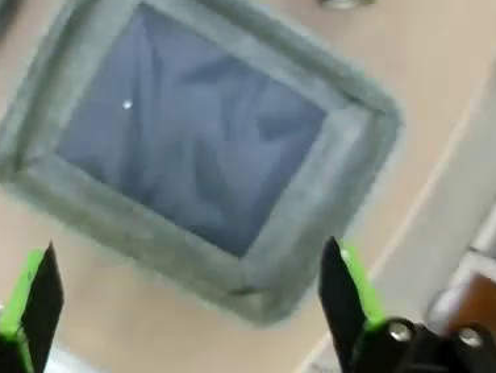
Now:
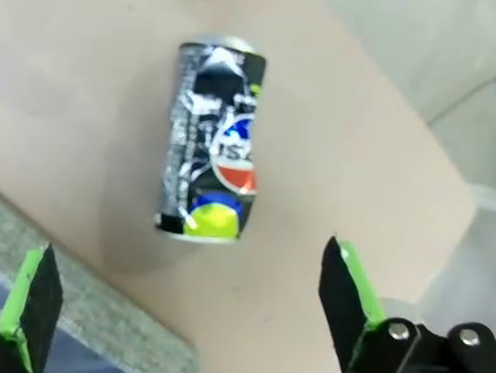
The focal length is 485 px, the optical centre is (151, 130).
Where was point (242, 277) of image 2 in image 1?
[377, 41]
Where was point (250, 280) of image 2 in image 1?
[383, 43]
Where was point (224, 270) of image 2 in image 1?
[365, 37]
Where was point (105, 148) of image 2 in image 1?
out of view
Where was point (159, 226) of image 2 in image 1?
out of view
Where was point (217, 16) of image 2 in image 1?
out of view
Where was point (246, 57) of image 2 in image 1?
out of view
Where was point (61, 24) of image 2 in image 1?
out of view
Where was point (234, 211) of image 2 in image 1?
out of view
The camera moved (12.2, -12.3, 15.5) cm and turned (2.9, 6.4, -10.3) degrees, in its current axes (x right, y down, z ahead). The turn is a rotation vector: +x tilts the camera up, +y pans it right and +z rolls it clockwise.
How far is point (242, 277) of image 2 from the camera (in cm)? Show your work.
In image 1: (377, 41)
Lens distortion: too large to triangulate
Depth ≈ 30.4 cm
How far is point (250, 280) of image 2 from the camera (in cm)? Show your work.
In image 1: (383, 43)
Lens distortion: too large to triangulate
Depth ≈ 30.4 cm
